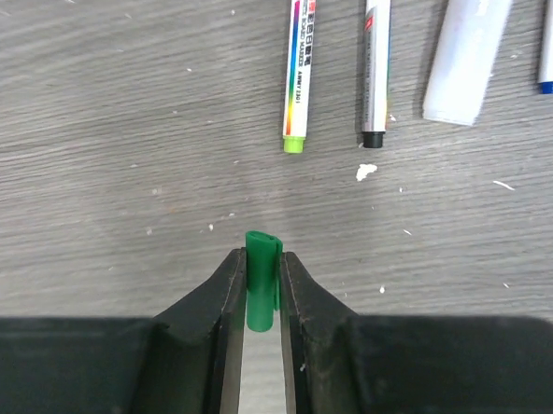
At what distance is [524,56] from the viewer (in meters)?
0.161

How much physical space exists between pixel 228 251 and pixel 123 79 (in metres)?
0.100

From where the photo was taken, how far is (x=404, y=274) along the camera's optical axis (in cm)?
18.8

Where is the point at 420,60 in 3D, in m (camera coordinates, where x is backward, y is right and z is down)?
(-0.165, 0.064, -0.065)

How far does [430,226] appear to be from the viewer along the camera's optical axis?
181 millimetres

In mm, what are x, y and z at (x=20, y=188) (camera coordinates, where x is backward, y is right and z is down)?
(-196, -140, -10)

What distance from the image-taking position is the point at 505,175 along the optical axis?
173mm

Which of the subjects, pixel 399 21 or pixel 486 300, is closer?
pixel 399 21

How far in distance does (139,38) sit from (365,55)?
4.16 inches

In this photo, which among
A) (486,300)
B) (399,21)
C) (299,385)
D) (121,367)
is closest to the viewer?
(121,367)

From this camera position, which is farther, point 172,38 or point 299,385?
point 172,38

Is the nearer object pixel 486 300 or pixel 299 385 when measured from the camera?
pixel 299 385

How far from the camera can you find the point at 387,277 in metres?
0.189

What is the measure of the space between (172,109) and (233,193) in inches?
2.01

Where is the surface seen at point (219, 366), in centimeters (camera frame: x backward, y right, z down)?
(-6.1, -1.0, 2.7)

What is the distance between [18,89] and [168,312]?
0.170m

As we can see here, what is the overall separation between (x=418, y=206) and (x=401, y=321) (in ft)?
0.513

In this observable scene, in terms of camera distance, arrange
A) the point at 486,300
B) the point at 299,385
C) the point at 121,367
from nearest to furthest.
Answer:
the point at 121,367 → the point at 299,385 → the point at 486,300

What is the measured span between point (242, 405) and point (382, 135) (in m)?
0.172

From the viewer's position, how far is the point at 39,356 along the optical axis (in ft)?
0.102

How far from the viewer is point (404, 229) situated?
182 mm

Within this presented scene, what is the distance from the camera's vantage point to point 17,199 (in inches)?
7.78

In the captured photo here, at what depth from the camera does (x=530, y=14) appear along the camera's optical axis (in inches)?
6.19
